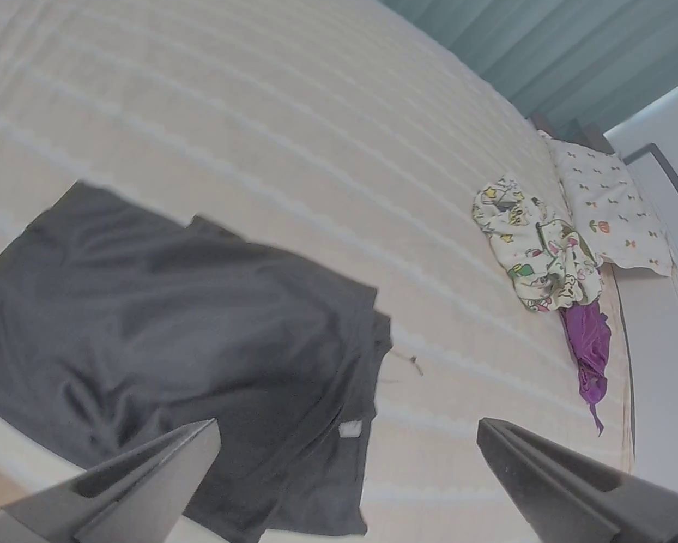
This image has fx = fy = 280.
Input: I'd like to know which is nearer the camera: the point at (102, 385) or the point at (496, 428).
Output: point at (496, 428)
Input: The point at (102, 385) from the point at (189, 488), distance (cm)? Round it.
Output: 13
Input: Camera-to-point at (594, 321) range (cm)? Round it.
Output: 44
Input: Is the point at (374, 65) at a shallower depth than the point at (189, 488)? (Y/N)
Output: N
Input: What's the z-distance of the point at (421, 245) from the camera (cm)? Round it.
Output: 35
Input: More than 35cm between the camera and the point at (149, 253)? (Y/N)
Output: N
Input: Say how far the point at (421, 245) is from the point at (149, 253). Use cm. Round it.
Output: 29
